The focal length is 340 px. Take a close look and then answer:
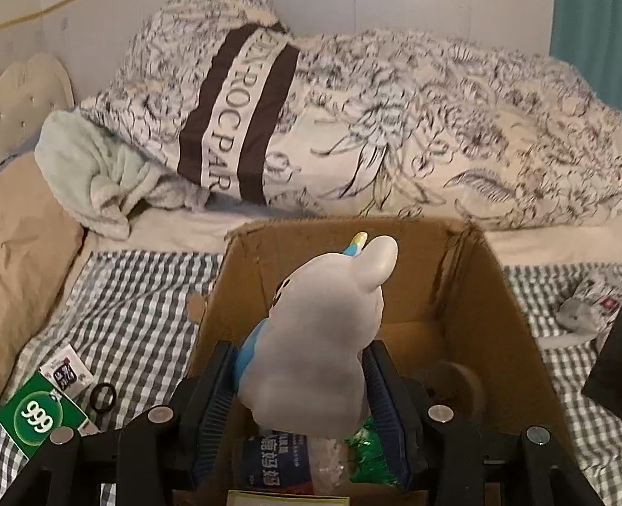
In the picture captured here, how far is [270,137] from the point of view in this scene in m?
0.459

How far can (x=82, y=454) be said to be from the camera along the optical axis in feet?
0.189

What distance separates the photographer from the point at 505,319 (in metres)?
0.236

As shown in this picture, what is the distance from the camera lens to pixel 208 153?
46.0 centimetres

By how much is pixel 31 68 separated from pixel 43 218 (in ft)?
3.588

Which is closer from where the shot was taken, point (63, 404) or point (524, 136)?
point (63, 404)

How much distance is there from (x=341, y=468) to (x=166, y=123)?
49.8 cm

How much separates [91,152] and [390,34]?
0.666 metres

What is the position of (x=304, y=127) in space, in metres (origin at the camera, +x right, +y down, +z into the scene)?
(-0.009, -0.176, 0.460)

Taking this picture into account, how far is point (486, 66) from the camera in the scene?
60.9 cm

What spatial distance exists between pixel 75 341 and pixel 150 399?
15.2cm

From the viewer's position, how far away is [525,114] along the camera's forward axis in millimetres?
574

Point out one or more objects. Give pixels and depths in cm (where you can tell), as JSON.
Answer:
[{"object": "checkered sheet", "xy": [134, 327], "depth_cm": 39.3}, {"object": "small white packet", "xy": [68, 372], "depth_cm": 32.5}, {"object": "grey plush toy", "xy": [329, 343], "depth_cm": 9.7}, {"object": "black ring", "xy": [103, 398]}, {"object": "open cardboard box", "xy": [507, 321], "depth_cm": 23.1}, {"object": "blue-label packet", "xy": [278, 461], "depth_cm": 22.1}]

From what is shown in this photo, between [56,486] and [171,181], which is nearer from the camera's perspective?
[56,486]

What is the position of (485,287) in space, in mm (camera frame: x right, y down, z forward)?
(152, 29, 272)

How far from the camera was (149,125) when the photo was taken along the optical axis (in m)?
0.466

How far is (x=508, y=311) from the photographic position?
0.232 m

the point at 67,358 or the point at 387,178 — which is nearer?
the point at 67,358
